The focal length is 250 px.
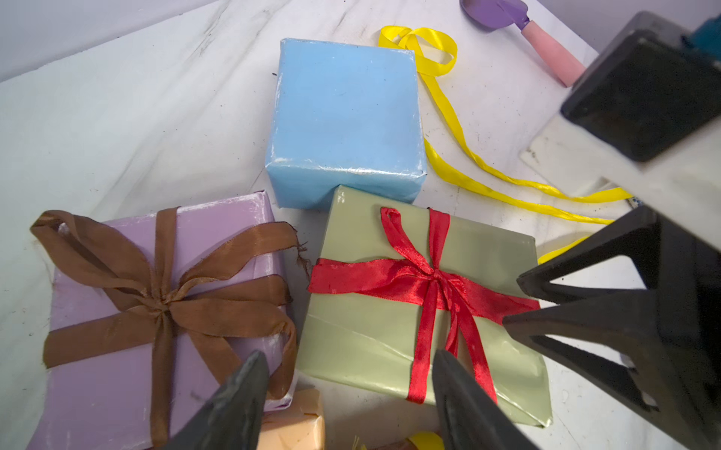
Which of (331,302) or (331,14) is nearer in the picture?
(331,302)

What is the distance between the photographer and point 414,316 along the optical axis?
0.18 metres

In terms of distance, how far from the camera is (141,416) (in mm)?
141

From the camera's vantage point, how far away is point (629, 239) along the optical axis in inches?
4.94

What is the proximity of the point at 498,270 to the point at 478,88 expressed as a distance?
0.854ft

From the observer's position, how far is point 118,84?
297 millimetres

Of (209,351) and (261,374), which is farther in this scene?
(209,351)

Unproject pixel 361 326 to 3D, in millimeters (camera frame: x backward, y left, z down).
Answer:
(-177, -5, 69)

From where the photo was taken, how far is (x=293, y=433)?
155mm

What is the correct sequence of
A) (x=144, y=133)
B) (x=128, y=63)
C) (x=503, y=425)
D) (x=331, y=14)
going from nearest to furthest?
(x=503, y=425), (x=144, y=133), (x=128, y=63), (x=331, y=14)

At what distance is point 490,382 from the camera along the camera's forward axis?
0.17 m

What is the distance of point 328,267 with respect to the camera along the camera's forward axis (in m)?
0.19

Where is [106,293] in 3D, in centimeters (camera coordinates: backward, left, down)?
(-15.7, 15.4, 4.2)

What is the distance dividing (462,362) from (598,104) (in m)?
0.15

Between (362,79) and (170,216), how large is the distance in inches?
7.34

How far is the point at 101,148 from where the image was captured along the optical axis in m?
0.27

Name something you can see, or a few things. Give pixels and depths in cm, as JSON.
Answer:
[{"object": "lilac box", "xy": [218, 230], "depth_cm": 17.7}]

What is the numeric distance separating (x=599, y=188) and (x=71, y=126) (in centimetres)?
44.7
